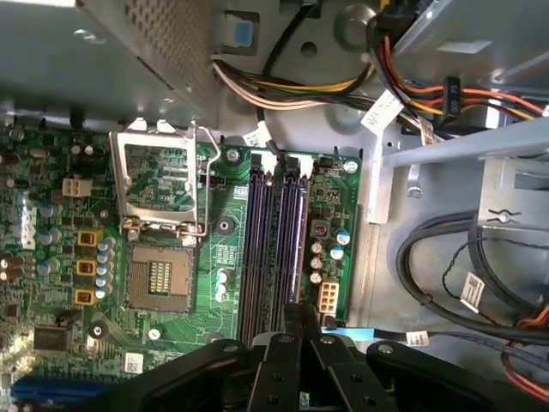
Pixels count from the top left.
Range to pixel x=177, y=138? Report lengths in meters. 0.181 meters
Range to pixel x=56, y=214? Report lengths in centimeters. 20.7 centimeters
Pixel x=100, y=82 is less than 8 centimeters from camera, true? no
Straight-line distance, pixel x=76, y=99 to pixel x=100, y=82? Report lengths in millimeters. 50 millimeters
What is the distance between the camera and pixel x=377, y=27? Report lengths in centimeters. 15.2 centimeters
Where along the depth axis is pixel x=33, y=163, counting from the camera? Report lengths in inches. 8.1 inches
